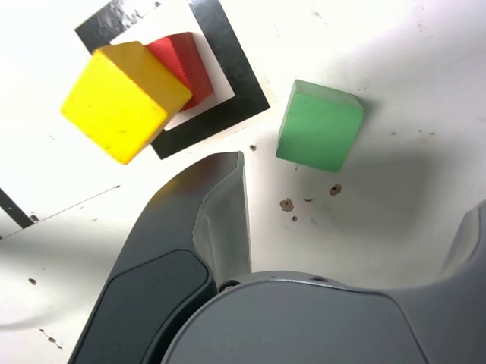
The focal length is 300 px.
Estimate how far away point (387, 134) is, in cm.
20.0
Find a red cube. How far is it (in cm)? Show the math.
Location: (176, 51)
Edges: (167, 36), (201, 100)
Size in pixels = √((201 - 167)² + (100 - 36)²) = 72 px
Real size ≈ 3.9 cm
Distance = focal length · real size / size in pixels = 300 · 3.9 / 72 = 16.2 cm
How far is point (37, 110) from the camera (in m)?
0.235
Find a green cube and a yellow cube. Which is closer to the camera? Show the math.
Green cube: pixel (323, 117), depth ≈ 16.0 cm
Yellow cube: pixel (125, 96), depth ≈ 13.1 cm
Compare the depths: 13.1 < 16.0
Answer: yellow cube
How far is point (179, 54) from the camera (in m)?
0.163
